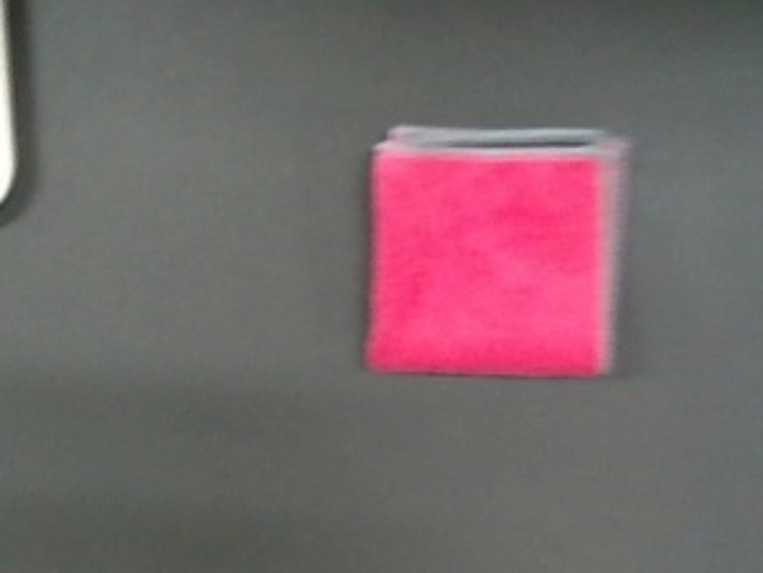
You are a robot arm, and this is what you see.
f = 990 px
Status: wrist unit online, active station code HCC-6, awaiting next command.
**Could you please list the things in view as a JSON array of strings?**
["folded pink cloth", "pale object with a rounded corner, partly out of view", "dark grey surface"]

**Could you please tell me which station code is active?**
HCC-6

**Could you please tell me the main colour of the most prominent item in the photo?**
It is bright pink.

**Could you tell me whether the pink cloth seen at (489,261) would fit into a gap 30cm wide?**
Yes.

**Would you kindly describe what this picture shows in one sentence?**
A folded pink cloth with greyish edging lies on a plain dark grey surface, with part of a pale, rounded object at the left edge.

